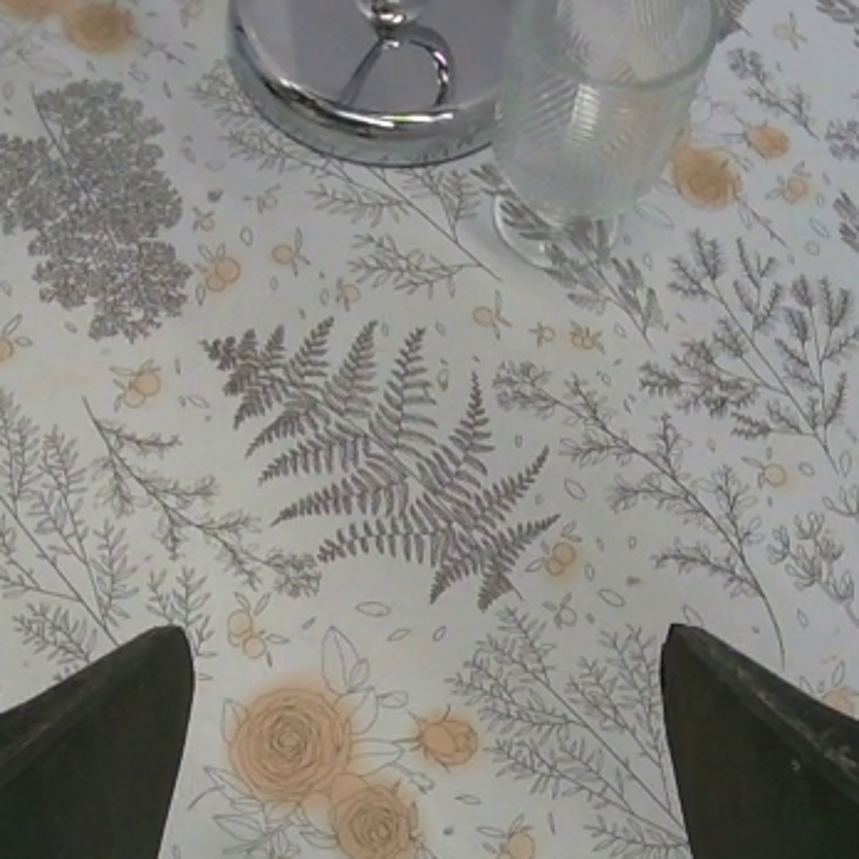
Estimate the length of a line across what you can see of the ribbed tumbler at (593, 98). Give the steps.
Actual span ~ 6.4 cm
Opposite edges: (502, 83), (688, 114)
Span in pixels = sqrt((688 - 502)**2 + (114 - 83)**2) = 189 px
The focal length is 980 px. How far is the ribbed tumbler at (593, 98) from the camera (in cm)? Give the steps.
Distance from the camera = focal length * actual span / span in pixels = 980 * 6.4 / 189 = 33.2 cm
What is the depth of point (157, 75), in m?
0.431
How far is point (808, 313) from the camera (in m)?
0.413
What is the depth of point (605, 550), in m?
0.376
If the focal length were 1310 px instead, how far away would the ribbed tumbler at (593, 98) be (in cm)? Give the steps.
Distance from the camera = focal length * actual span / span in pixels = 1310 * 6.4 / 189 = 44.4 cm
